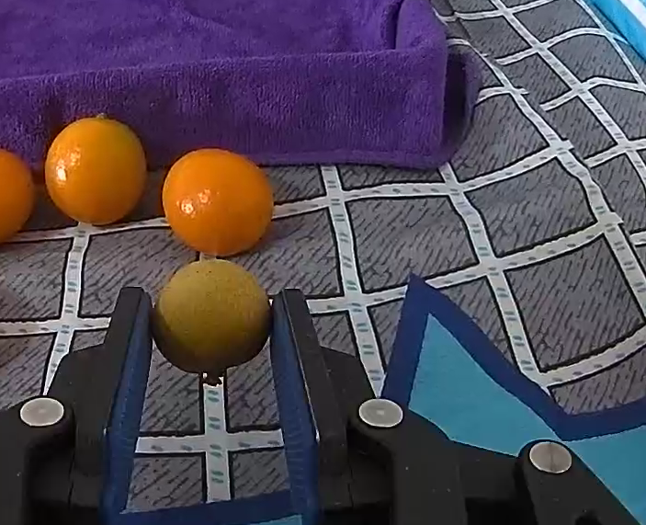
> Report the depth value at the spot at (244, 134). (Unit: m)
That's 0.184 m.
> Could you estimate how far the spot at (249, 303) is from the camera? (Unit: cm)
Maybe 11.2 cm.
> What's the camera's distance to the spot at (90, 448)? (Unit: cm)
Estimated at 7.0 cm.
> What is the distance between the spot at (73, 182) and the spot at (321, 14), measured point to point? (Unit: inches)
Straight line: 6.2 in.
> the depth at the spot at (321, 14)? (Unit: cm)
Close to 25.8 cm.
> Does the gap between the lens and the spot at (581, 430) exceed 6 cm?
yep
